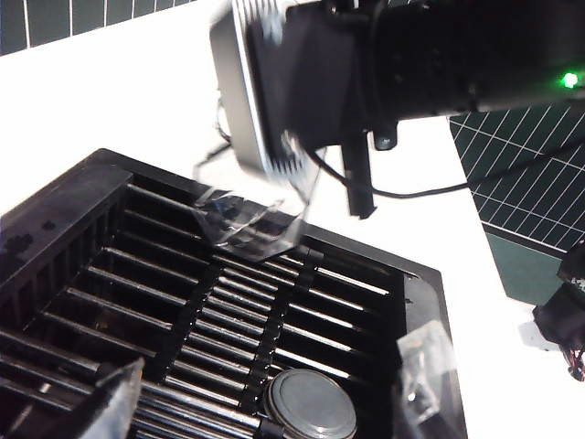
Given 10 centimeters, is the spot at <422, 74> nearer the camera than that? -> no
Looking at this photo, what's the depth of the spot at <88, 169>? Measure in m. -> Looks like 0.411 meters.
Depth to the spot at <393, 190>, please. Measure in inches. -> Approximately 23.1 inches.
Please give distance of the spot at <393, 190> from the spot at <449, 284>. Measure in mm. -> Best guess: 174 millimeters.
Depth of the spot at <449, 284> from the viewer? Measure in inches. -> Close to 18.1 inches.
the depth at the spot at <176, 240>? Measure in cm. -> 44.7 centimeters, roughly.
